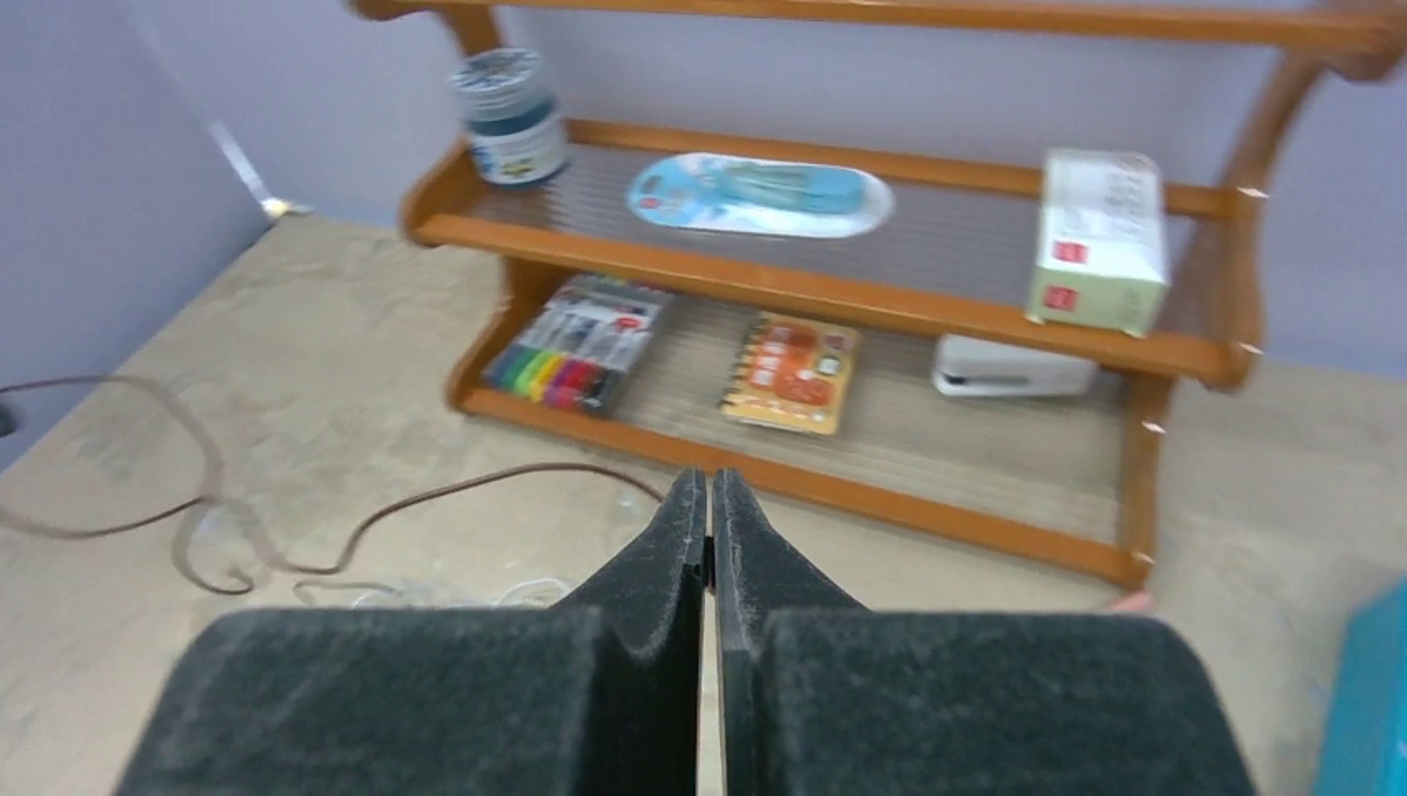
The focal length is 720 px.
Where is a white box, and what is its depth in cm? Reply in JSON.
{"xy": [1095, 241], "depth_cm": 34.6}
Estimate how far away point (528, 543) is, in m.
0.50
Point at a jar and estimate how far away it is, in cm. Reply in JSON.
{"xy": [513, 116], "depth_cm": 45.9}
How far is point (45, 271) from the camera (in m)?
0.64
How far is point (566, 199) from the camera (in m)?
0.49
